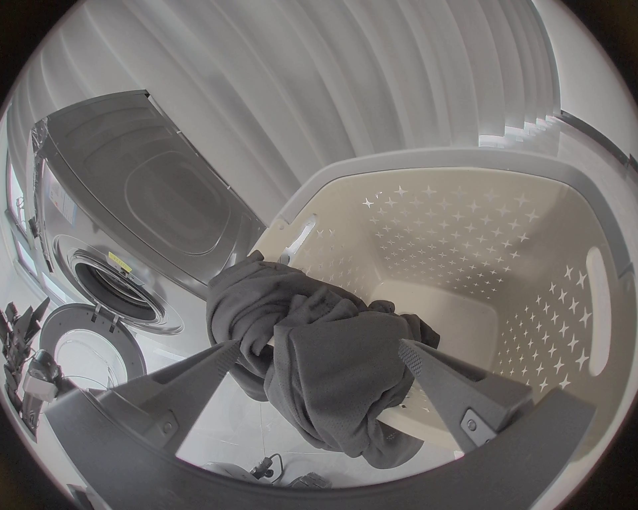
the point at 254,194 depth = 0.59 m
distance from camera to the point at 250,304 = 0.14 m
farther from viewpoint the point at 375,271 vs the point at 417,277 = the point at 375,271
the point at 264,146 camera distance = 0.50 m
